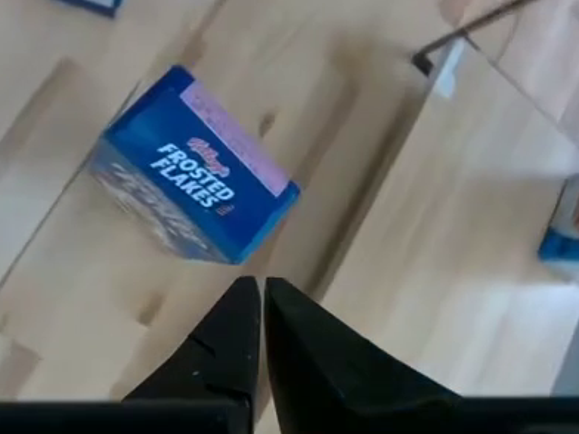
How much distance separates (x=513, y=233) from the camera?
1.175ft

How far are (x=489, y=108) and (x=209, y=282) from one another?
0.228 m

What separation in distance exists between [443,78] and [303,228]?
13.7cm

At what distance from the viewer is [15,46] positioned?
0.256m

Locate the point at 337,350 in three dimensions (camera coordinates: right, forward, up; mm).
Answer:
(7, 72, -20)

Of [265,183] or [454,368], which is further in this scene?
[454,368]

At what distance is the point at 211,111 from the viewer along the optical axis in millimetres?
181

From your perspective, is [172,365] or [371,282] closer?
[172,365]

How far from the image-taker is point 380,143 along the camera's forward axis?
36.6cm

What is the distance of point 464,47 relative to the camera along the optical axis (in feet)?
1.139

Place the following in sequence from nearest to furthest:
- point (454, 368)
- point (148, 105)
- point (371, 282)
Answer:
point (148, 105)
point (371, 282)
point (454, 368)

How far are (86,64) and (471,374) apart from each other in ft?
1.043

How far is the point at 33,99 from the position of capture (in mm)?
260

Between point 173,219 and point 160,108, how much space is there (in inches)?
1.93

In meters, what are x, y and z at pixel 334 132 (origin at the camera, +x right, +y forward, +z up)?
(0.031, 0.349, 0.060)

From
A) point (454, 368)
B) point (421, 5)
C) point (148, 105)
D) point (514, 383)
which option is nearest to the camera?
point (148, 105)

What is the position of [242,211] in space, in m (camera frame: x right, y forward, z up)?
(-0.018, 0.184, 0.002)

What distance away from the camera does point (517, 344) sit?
0.356 metres

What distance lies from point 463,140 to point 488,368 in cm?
15.5

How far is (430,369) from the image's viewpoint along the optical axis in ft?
1.055

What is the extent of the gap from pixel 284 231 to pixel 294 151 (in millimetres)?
55

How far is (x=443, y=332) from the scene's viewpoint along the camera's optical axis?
0.328 meters

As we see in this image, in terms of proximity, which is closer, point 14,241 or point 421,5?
point 14,241
